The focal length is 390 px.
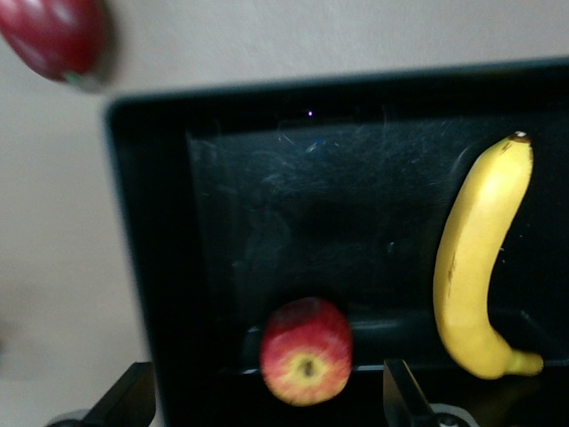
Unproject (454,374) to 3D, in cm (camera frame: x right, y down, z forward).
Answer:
(14.0, 13.2, 31.2)

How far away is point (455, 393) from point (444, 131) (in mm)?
201

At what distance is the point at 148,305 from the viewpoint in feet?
0.754

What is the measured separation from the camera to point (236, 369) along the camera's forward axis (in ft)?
1.102

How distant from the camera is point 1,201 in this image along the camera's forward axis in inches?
12.70

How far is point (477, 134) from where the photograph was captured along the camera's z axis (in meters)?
0.276

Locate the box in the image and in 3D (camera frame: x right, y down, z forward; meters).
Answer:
[152,279], at (-0.079, 0.040, 0.235)

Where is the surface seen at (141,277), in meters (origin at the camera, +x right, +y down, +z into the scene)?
(-0.082, 0.037, 0.224)

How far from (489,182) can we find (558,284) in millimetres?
120

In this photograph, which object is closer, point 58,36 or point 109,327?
point 58,36

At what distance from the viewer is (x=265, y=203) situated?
301mm

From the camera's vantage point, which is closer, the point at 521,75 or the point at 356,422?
the point at 521,75

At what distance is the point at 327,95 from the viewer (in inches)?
8.88

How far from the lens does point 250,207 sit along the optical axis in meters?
0.304

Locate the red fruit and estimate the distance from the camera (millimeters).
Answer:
[45,22], 236 millimeters

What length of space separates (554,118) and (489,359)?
18.0cm

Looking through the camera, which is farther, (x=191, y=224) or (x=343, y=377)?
(x=191, y=224)

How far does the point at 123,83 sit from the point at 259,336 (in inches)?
8.89

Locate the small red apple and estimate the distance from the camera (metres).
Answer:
[307, 351], 0.260 metres

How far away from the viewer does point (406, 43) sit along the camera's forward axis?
267 millimetres
